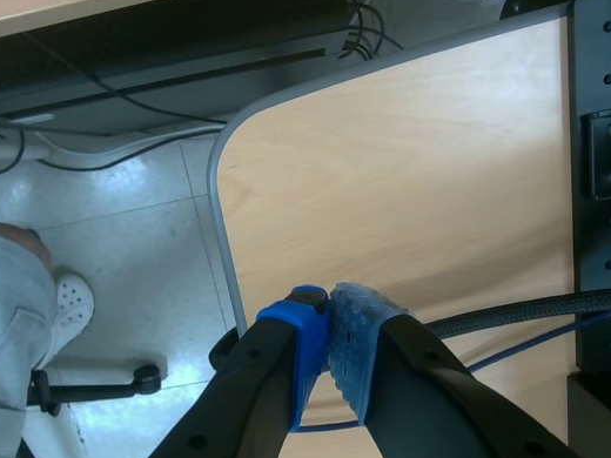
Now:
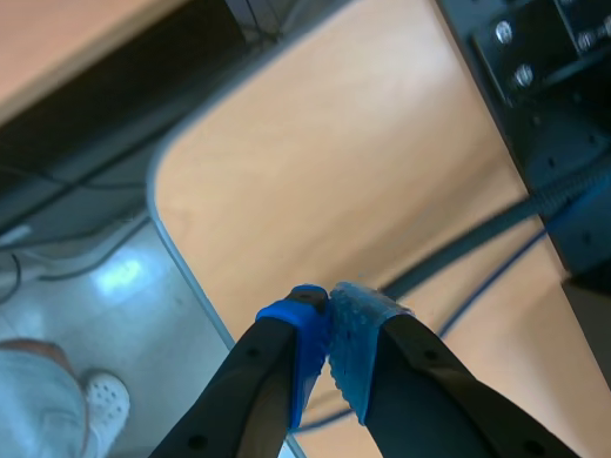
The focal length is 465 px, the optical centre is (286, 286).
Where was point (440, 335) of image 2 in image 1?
hidden
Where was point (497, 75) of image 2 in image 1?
[596, 164]
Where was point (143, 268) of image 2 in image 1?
[149, 187]
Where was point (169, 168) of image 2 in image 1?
[244, 137]
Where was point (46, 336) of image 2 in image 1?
[28, 220]
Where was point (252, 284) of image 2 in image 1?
[284, 279]
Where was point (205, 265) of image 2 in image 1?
[244, 245]
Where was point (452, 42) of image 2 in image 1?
[566, 115]
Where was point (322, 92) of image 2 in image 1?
[423, 117]
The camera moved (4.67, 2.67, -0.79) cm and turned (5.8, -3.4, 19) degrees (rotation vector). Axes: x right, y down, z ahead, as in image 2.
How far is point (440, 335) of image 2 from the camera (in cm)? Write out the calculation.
Same point in image 1: hidden, so can't triangulate
Depth ≈ 33.8 cm
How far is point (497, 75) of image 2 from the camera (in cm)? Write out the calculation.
Same point in image 1: (596, 164)
Lens distortion: small
With the camera's turn undone = (596, 164) rotated by (-5.8, 3.4, -19) degrees = (576, 110)
Parallax in x = 576 − 497 = 79 px
Pixels from centre = 576 − 286 = 290 px
Depth = (focal length × move right − pixels from centre × move ahead) / parallax = (465 × 4.67 − 290 × (-0.79)) / 79 = (2171.55 − (-229.1)) / 79 = 2400.65 / 79 = 30.4 cm
